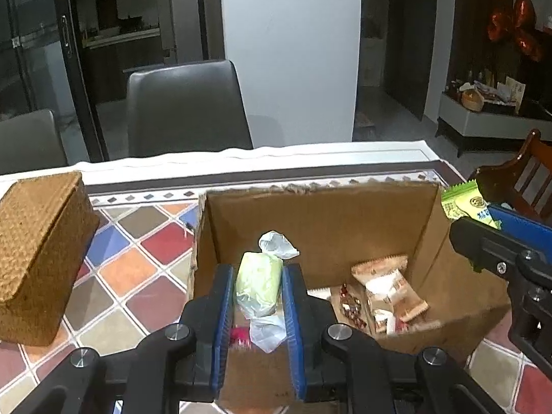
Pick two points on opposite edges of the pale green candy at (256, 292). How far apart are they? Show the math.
Physical size ≈ 2.7 cm
Endpoints: (253, 318), (262, 252)
Apparent size = sqrt((262 - 253)^2 + (318 - 252)^2) = 67 px
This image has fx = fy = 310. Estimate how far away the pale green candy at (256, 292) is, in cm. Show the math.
Distance from the camera = focal length * physical size / apparent size = 310 * 2.7 / 67 = 12.5 cm
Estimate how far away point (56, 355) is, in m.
0.28
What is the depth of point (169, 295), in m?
0.36
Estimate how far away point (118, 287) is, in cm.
36.9
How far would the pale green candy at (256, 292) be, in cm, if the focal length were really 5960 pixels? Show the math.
Distance from the camera = focal length * physical size / apparent size = 5960 * 2.7 / 67 = 240.2 cm
